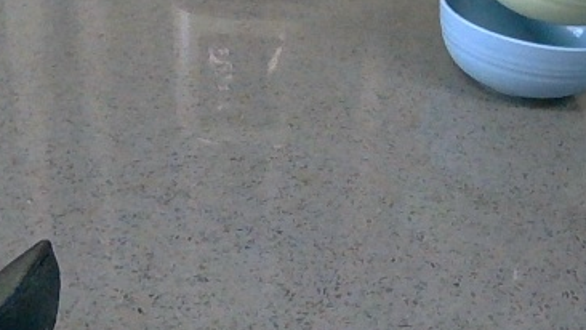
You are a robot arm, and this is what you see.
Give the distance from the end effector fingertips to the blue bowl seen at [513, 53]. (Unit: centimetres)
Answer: 34.2 cm
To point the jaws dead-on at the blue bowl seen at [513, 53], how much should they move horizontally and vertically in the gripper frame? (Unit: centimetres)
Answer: right 15.1 cm and down 8.9 cm
